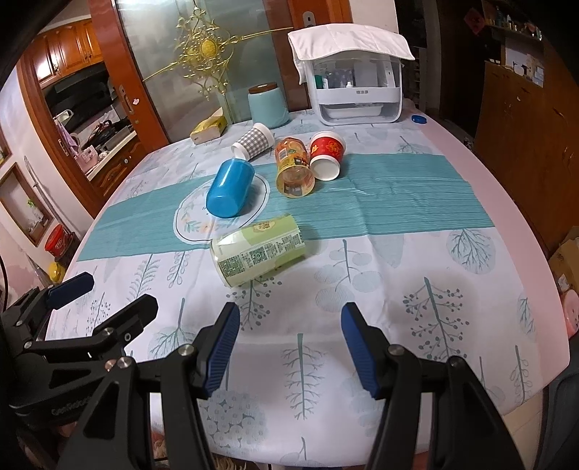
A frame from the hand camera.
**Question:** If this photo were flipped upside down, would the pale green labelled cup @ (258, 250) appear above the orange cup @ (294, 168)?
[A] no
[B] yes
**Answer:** [B]

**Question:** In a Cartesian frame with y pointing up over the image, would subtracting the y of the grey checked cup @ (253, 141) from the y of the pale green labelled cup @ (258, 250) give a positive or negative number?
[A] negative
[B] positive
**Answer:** [A]

